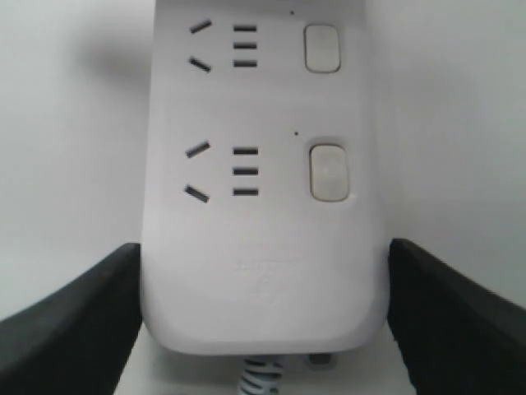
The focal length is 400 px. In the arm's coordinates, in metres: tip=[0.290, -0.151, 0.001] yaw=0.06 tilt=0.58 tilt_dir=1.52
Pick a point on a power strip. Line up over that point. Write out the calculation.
Power strip: pixel (263, 280)
Where the gripper would land: (267, 287)
Offset right in the picture: about -0.003 m
Offset up in the picture: about 0.002 m
Picture right, in the arm's axes = (cos(yaw), sin(yaw)) = (cos(0.06), sin(0.06)) = (0.998, 0.060)
Picture up, in the arm's axes = (-sin(yaw), cos(yaw)) = (-0.060, 0.998)
Move = offset right * picture right + offset up * picture up = -0.003 * (0.998, 0.060) + 0.002 * (-0.060, 0.998) = (-0.003, 0.002) m
Goal = tip + move = (0.290, -0.151) + (-0.003, 0.002) = (0.287, -0.149) m
Distance to move = sqrt((-0.003)^2 + 0.002^2) = 0.004 m
Lined up already (within 0.02 m)? 0.004 < 0.02, so yes
